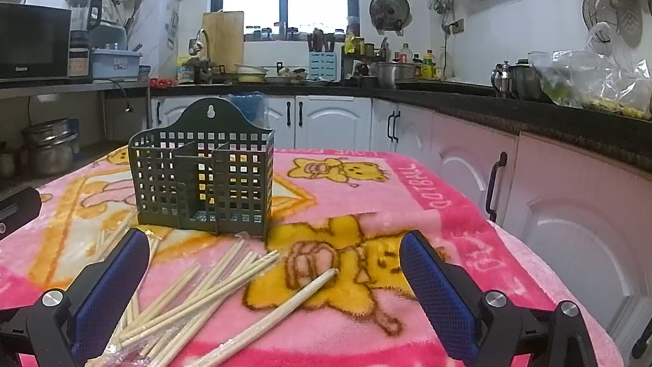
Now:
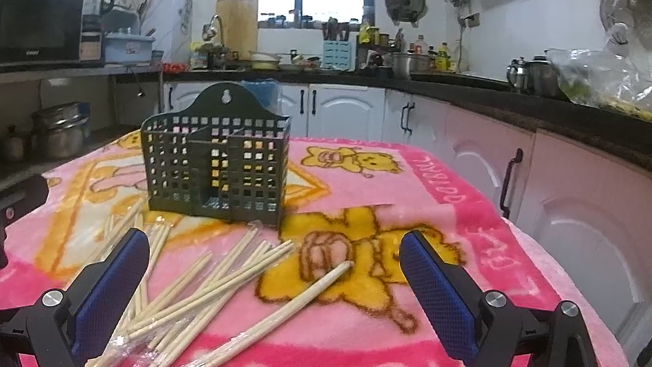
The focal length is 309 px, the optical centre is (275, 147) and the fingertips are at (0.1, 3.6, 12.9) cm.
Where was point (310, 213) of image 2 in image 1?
[296, 223]
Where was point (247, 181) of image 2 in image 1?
[233, 194]
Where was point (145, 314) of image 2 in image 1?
[136, 323]
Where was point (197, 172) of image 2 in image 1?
[184, 187]
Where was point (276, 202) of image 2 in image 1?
[261, 213]
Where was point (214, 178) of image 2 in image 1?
[201, 192]
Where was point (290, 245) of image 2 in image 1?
[277, 255]
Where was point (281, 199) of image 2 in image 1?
[266, 211]
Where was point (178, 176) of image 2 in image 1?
[166, 190]
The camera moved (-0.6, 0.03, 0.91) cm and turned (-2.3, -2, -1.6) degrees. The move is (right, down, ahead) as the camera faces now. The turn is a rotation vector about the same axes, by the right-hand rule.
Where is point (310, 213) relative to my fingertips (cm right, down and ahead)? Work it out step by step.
Same point in image 1: (296, 223)
Lens distortion: small
Corrected for the turn = (296, 223) rotated by (2.3, 2, 1.6) degrees = (305, 211)
Parallax in x = 305 - 310 = -5 px, too small to triangulate
Estimated depth ≈ 36.2 cm
Right of the camera = (x - centre x) * depth / focal length = (310 - 275) * 36.2 / 309 = 4.1 cm
Down from the camera = (y - centre y) * depth / focal length = (213 - 147) * 36.2 / 309 = 7.7 cm
From the fingertips = (right, down, depth) - fingertips = (4.1, 7.7, 36.2) - (0.1, 3.6, 12.9) = (4.0, 4.1, 23.3) cm
Is that point where the fingertips would close? no
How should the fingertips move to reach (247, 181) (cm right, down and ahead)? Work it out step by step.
Same point in image 1: (233, 194)
Lens distortion: small
Corrected for the turn = (233, 194) rotated by (2.3, 2, 1.6) degrees = (243, 180)
Parallax in x = 243 - 247 = -4 px, too small to triangulate
Estimated depth ≈ 34.7 cm
Right of the camera = (x - centre x) * depth / focal length = (247 - 275) * 34.7 / 309 = -3.1 cm
Down from the camera = (y - centre y) * depth / focal length = (181 - 147) * 34.7 / 309 = 3.8 cm
From the fingertips = (right, down, depth) - fingertips = (-3.1, 3.8, 34.7) - (0.1, 3.6, 12.9) = (-3.2, 0.2, 21.8) cm
Is that point where the fingertips would close? no
